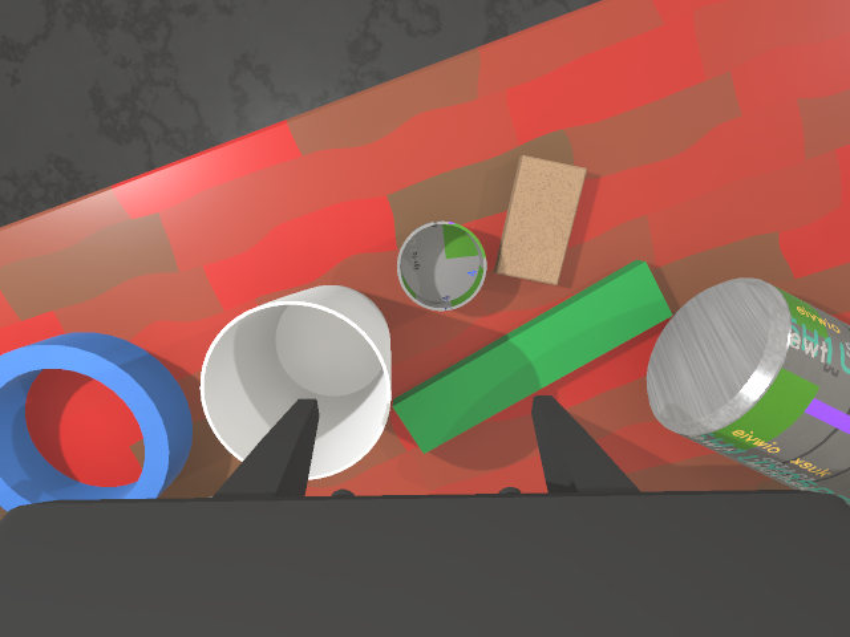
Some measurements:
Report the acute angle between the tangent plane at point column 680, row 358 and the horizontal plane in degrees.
90

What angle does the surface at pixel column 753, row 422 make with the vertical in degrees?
65

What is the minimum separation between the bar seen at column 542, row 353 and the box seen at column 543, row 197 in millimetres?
11

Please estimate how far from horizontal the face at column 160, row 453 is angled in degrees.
0

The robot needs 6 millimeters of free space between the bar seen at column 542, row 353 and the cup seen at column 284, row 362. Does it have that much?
yes

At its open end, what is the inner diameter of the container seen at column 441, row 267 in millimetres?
38

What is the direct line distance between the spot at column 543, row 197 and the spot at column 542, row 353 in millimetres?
75

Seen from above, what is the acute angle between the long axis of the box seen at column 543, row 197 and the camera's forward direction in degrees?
14

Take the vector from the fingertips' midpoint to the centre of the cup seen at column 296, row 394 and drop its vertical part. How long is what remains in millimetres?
46

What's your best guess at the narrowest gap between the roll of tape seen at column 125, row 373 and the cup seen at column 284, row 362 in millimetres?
53

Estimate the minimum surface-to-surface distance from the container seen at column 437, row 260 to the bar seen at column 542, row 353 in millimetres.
28

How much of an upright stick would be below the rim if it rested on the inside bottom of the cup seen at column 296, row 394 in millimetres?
70

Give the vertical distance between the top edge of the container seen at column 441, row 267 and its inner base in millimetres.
16

